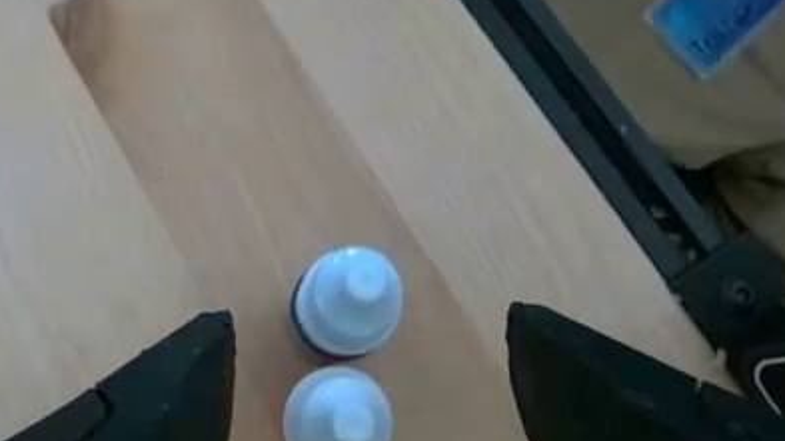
end effector lateral offset to the white cap at pixel (348, 302) ... 4 mm left.
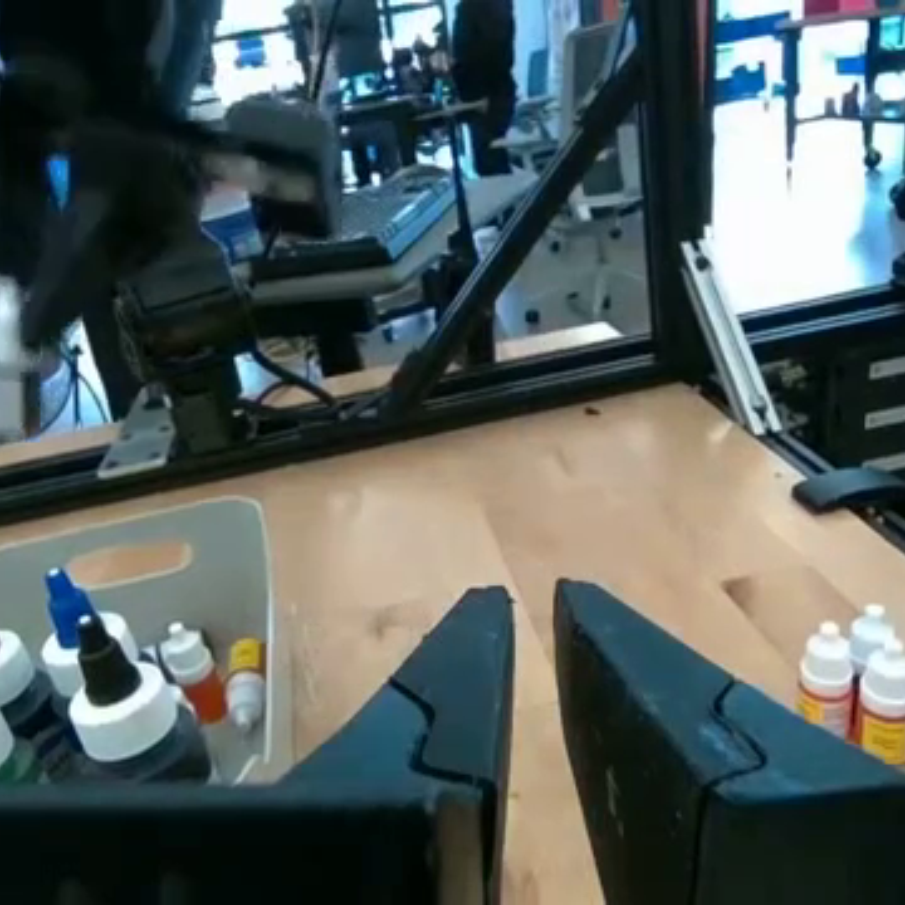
end effector lateral offset to the grey tray at pixel (209, 594) ... 126 mm left.
